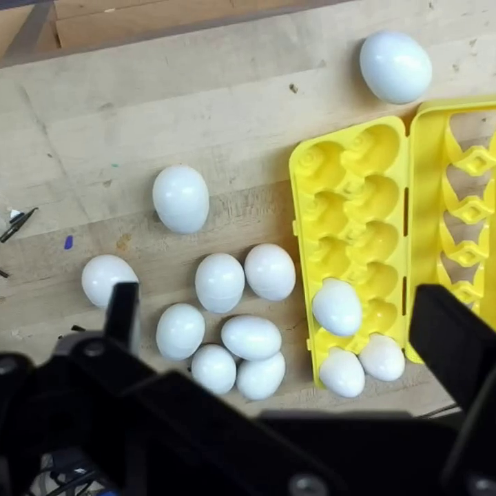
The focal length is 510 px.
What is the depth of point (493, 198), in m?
0.447
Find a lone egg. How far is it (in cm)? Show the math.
Pixel: (396, 67)
Edge pixels: (359, 68), (432, 68)
Size in the image = 432 - 359 = 73 px
Physical size ≈ 5.5 cm
Depth = focal length × physical size / size in the image = 510 × 5.5 / 73 = 38.4 cm
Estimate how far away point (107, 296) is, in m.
0.429
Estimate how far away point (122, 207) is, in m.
0.435
